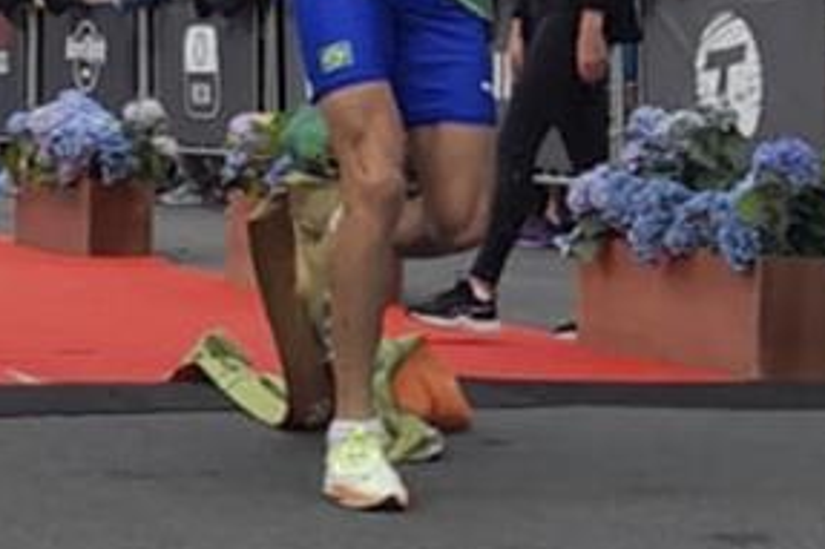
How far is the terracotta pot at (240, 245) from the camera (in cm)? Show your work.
Edges: (242, 192), (238, 283)
True span ~ 34.0 cm
Span in pixels = sqrt((242 - 238)**2 + (283 - 192)**2) = 91 px
Focal length ~ 3200 px
Distance = focal length * true span / span in pixels = 3200 * 34.0 / 91 = 1195.6 cm
